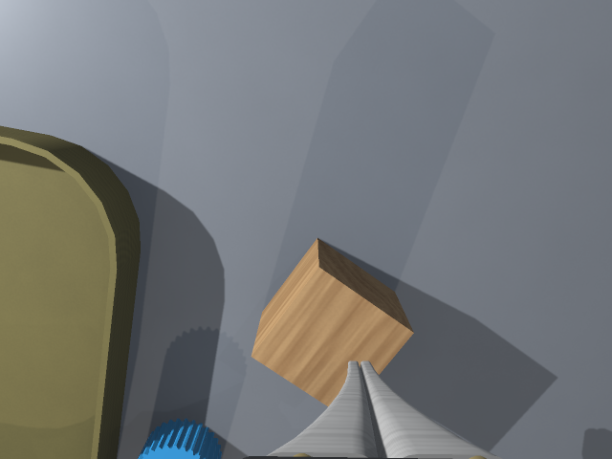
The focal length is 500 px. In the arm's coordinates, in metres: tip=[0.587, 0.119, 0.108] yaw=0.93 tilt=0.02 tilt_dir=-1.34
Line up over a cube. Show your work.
Cube: pixel (329, 323)
Going straight down, the gripper lands at: (353, 350)
Gap right in the image: about -0.009 m
Gap up in the image: about 0.010 m
Image right, in the arm's axes = (cos(yaw), sin(yaw)) = (cos(0.93), sin(0.93)) = (0.598, 0.802)
Image up, in the arm's axes = (-sin(yaw), cos(yaw)) = (-0.802, 0.598)
Move = gap right * image right + gap up * image up = -0.009 * (0.598, 0.802) + 0.010 * (-0.802, 0.598) = (-0.013, -0.001) m
New position = tip + move = (0.587, 0.119) + (-0.013, -0.001) = (0.574, 0.118) m
Distance to move = sqrt((-0.013)^2 + (-0.001)^2) = 0.013 m
Lined up already (within 0.02 m)? 0.013 < 0.02, so yes
